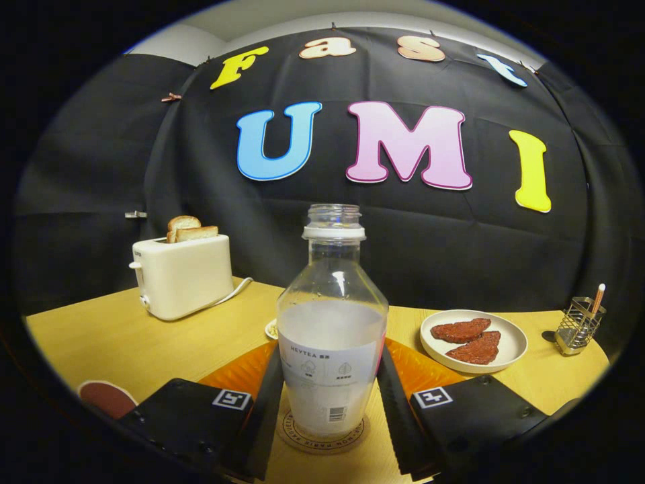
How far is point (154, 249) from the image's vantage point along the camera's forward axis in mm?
303

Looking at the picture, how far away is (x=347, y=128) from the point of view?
536 millimetres

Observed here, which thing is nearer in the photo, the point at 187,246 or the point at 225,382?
the point at 225,382

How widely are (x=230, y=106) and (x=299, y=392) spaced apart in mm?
969

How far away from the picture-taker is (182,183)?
2.527 feet

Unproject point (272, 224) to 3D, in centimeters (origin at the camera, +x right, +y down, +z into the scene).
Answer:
(-15.0, -5.9, 64.5)

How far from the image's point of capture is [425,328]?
295 mm

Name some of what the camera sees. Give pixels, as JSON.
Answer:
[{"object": "round cork coaster", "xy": [322, 437]}, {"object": "wooden desk", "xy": [119, 343]}]

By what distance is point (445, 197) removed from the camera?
481 mm

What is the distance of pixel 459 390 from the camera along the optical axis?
0.056 m

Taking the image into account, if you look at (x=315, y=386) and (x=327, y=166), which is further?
(x=327, y=166)

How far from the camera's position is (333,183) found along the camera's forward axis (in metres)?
0.569

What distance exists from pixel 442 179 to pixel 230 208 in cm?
64.7

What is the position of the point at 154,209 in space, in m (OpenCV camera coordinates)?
(-0.811, -0.189, 0.826)

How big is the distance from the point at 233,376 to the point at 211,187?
2.569 ft

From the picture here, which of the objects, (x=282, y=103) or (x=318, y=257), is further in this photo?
(x=282, y=103)

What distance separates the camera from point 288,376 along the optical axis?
0.102m

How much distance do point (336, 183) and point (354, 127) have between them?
197 mm
